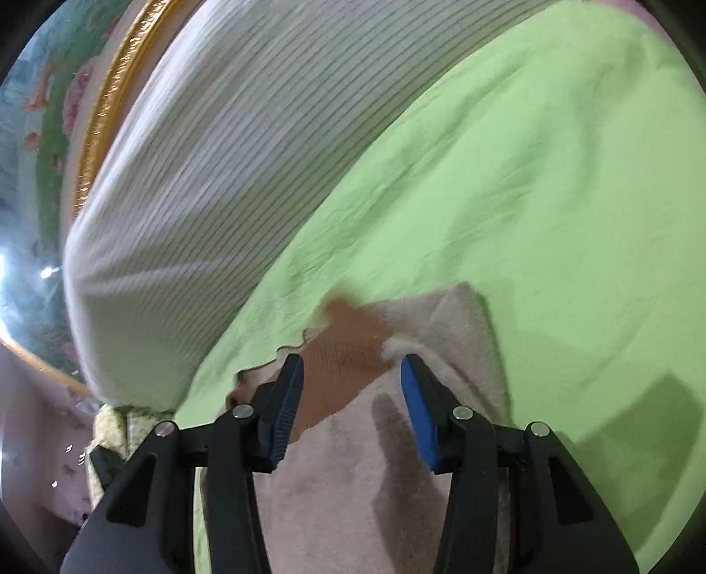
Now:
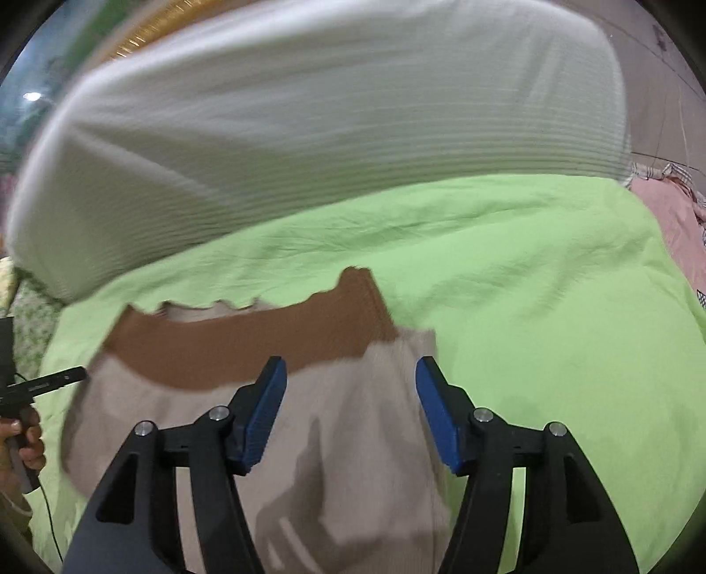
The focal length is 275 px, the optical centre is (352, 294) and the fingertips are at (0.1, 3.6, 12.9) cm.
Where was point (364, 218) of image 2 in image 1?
[354, 198]
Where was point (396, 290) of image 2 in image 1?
[417, 254]
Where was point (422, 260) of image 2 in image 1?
[429, 204]
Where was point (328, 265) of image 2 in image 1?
[350, 263]
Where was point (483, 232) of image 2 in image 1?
[475, 135]
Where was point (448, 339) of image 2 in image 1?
[494, 277]
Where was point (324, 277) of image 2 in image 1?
[351, 277]
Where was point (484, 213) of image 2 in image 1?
[465, 115]
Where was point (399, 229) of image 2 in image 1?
[393, 187]
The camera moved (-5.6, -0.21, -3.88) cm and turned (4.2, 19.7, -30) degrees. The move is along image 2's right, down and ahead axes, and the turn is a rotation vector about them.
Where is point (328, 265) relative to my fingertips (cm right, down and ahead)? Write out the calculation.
In image 1: (350, 263)
Lens distortion: small
With the camera's turn undone = (350, 263) rotated by (-4.2, -19.7, 30) degrees = (268, 260)
Disparity in x = 268 - 328 = -60 px
Pixels from centre = 268 - 352 = -84 px
Depth = (focal length * move right - pixels from centre * move ahead) / disparity = (275 * (-5.6) - (-84) * (-3.88)) / (-60) = (-1540 - 325.92) / (-60) = -1865.92 / (-60) = 31.1 cm
Right of the camera = (x - centre x) * depth / focal length = (328 - 352) * 31.1 / 275 = -2.7 cm
Down from the camera = (y - centre y) * depth / focal length = (265 - 294) * 31.1 / 275 = -3.3 cm
From the fingertips = (right, down, depth) - fingertips = (-2.7, -3.3, 31.1) - (0.1, 3.6, 12.9) = (-2.8, -6.9, 18.2) cm
Would closing now pinch that exact spot? no
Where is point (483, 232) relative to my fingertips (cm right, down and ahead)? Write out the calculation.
In image 1: (475, 135)
Lens distortion: too large to triangulate
Depth ~ 27.0 cm
Right of the camera ~ 14.3 cm
Down from the camera ~ -6.7 cm
From the fingertips = (right, down, depth) - fingertips = (14.3, -6.7, 27.0) - (0.1, 3.6, 12.9) = (14.2, -10.3, 14.1) cm
Would closing now pinch that exact spot? no
